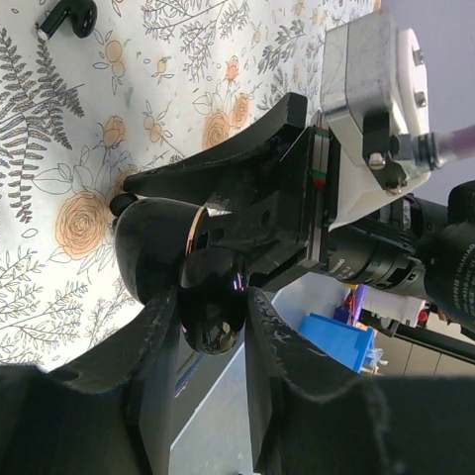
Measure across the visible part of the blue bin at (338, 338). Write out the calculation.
Physical size ≈ 11.5 cm
Edges: (304, 317), (366, 351)
Size in the image = sqrt((366 - 304)^2 + (351 - 317)^2) = 71 px
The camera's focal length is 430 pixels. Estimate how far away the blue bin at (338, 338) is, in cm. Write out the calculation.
Distance = focal length * physical size / size in the image = 430 * 11.5 / 71 = 69.6 cm
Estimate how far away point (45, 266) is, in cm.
23.3
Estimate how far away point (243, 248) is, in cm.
21.0
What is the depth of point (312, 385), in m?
0.068
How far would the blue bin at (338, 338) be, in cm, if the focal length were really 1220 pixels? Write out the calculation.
Distance = focal length * physical size / size in the image = 1220 * 11.5 / 71 = 197.6 cm
